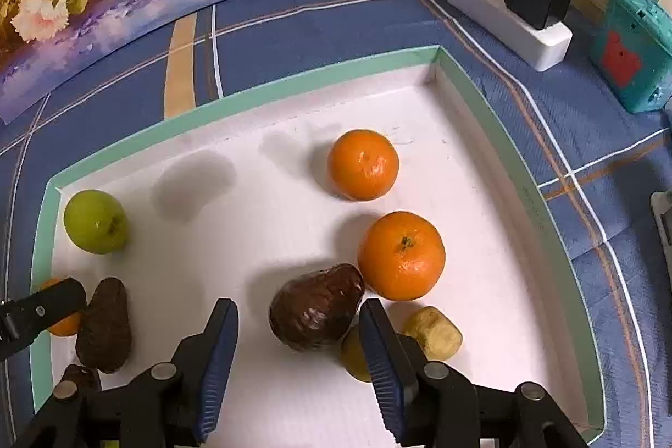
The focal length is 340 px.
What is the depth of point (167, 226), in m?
0.195
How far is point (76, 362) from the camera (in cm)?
17.1
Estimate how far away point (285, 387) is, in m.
0.146
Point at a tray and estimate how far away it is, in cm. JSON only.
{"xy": [228, 199], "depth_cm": 19.3}
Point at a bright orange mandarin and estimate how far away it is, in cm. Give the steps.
Position in the image: (362, 162)
Opposite edges: (328, 165), (399, 165)
Size in pixels = 399 − 328 = 71 px
Actual size ≈ 3.4 cm
Depth = focal length × actual size ÷ size in pixels = 340 × 3.4 ÷ 71 = 16.3 cm
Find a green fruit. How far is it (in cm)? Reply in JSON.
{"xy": [96, 224], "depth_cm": 17.1}
